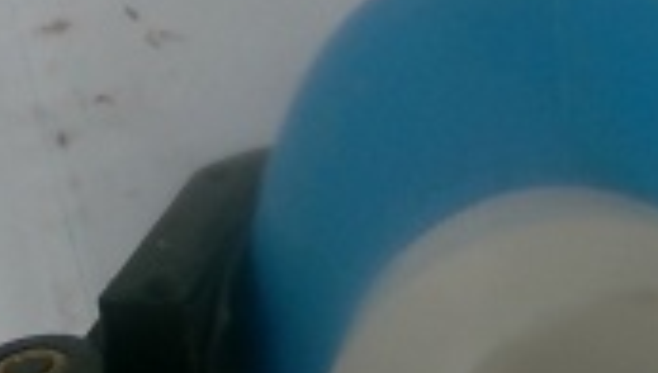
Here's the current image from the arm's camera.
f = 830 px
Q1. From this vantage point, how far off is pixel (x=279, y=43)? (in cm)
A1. About 23 centimetres

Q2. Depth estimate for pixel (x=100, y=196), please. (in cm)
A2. About 25 centimetres

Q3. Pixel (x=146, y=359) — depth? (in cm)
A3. About 8 centimetres

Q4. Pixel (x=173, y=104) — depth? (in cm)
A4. About 24 centimetres

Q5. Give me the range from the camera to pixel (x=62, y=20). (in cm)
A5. About 24 centimetres

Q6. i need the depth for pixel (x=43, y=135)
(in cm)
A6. About 25 centimetres

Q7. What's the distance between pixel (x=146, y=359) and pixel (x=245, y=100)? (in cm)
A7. About 16 centimetres

